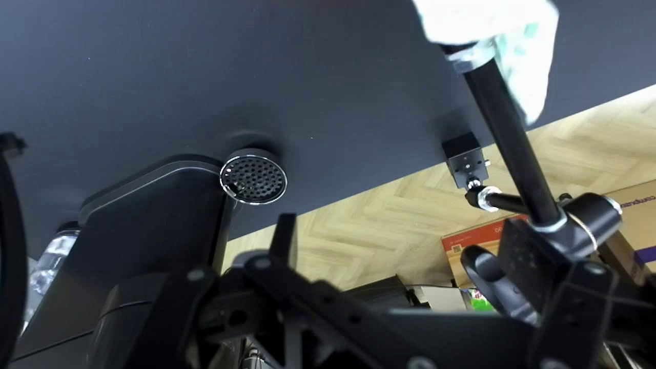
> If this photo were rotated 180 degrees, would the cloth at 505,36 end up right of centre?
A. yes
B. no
B.
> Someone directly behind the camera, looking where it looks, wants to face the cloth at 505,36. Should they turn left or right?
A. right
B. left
A.
